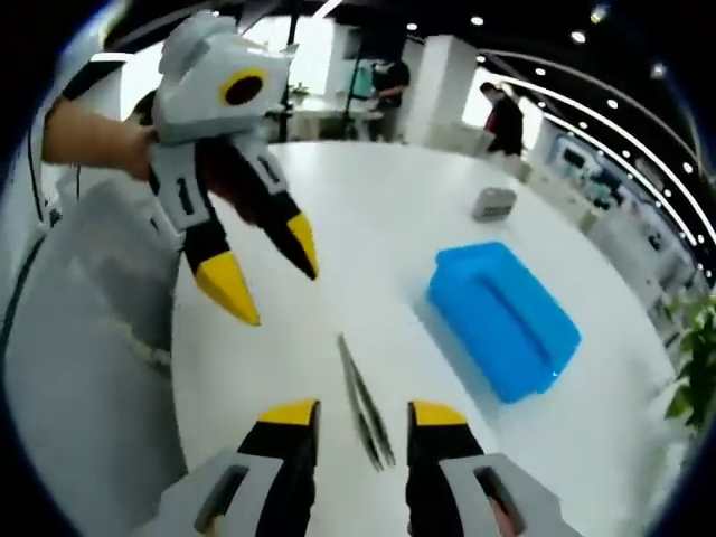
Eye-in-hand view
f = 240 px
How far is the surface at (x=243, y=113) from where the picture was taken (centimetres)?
~10.5 cm.
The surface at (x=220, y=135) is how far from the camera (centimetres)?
~11.6 cm.
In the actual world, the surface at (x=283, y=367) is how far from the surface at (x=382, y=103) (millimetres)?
~2521 mm.
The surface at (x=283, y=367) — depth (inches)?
~7.1 in.
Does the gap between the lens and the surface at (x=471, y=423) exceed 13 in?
No.
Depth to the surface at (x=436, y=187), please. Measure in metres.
~0.503 m.
